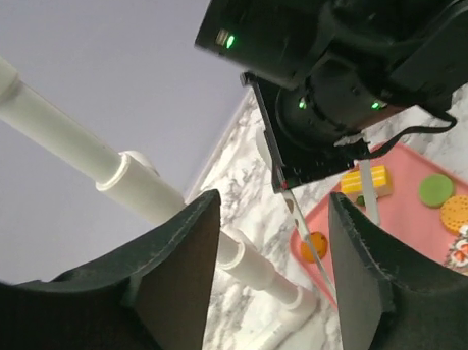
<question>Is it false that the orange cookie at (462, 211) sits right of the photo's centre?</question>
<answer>no</answer>
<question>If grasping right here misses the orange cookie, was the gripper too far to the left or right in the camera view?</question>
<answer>left</answer>
